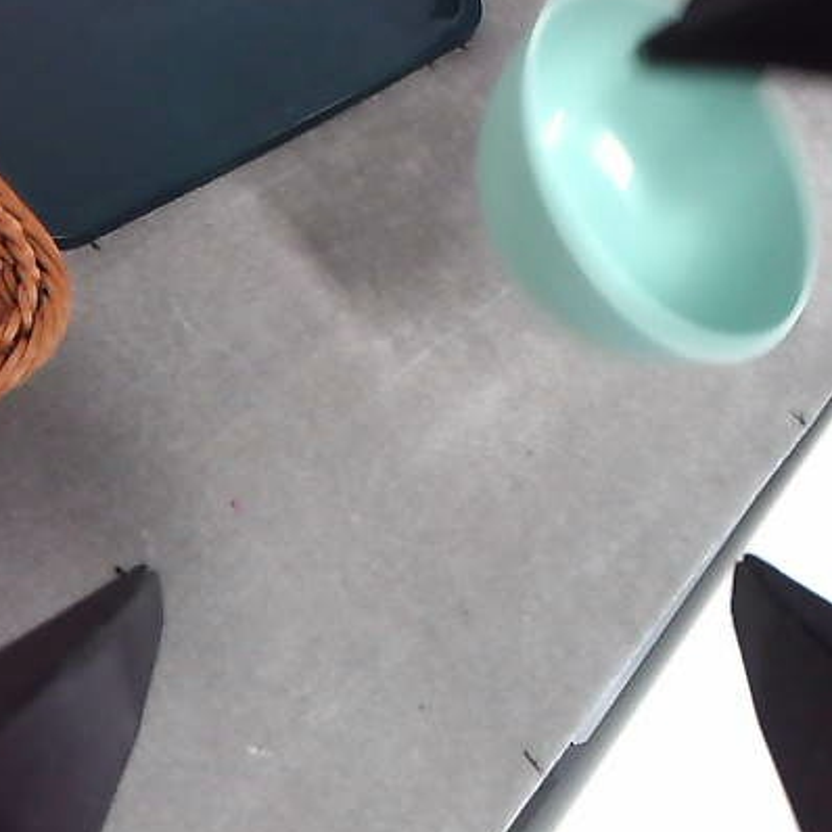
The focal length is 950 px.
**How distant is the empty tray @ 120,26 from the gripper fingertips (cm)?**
34.8

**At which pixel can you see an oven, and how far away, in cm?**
not in frame

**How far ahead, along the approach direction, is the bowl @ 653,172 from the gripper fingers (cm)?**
26.4

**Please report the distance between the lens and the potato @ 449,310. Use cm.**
not in the image

